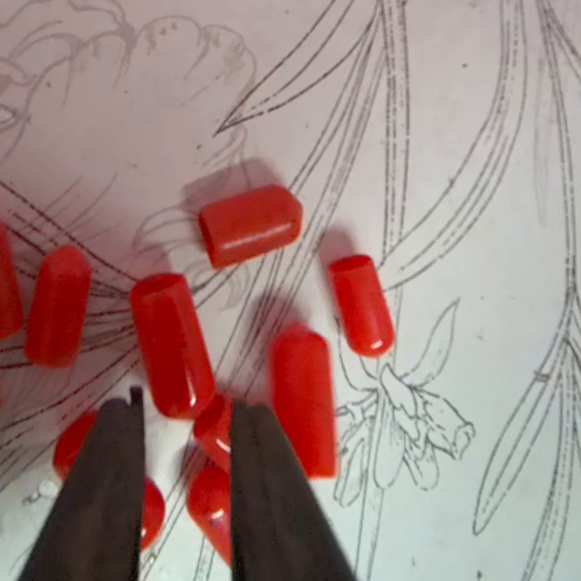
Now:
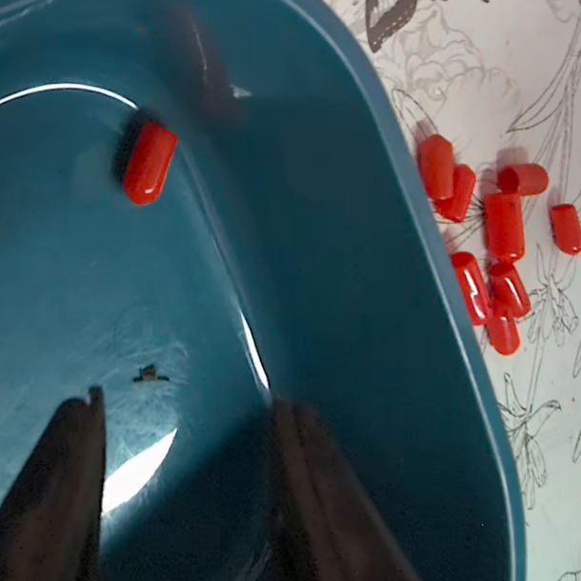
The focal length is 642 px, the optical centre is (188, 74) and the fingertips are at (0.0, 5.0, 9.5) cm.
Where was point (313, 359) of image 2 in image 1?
out of view
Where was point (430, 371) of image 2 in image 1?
out of view
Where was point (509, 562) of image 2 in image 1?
out of view
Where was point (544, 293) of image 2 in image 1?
[370, 405]
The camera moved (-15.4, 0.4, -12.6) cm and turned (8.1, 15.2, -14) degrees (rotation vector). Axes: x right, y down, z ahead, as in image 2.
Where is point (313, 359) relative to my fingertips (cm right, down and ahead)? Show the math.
Same point in image 1: out of view, so can't triangulate
Depth ≈ 16.9 cm
Right of the camera ≈ 3.3 cm
Down from the camera ≈ 7.0 cm
From the fingertips = (right, down, depth) − fingertips = (3.3, 7.0, 16.9) − (0.0, 5.0, 9.5) = (3.3, 2.0, 7.4) cm
Would the fingertips close on that exact spot? no
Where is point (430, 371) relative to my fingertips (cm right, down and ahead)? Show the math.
Same point in image 1: out of view, so can't triangulate
Depth ≈ 13.6 cm
Right of the camera ≈ 5.2 cm
Down from the camera ≈ 5.9 cm
From the fingertips = (right, down, depth) − fingertips = (5.2, 5.9, 13.6) − (0.0, 5.0, 9.5) = (5.2, 0.9, 4.1) cm
Would the fingertips close on that exact spot? no
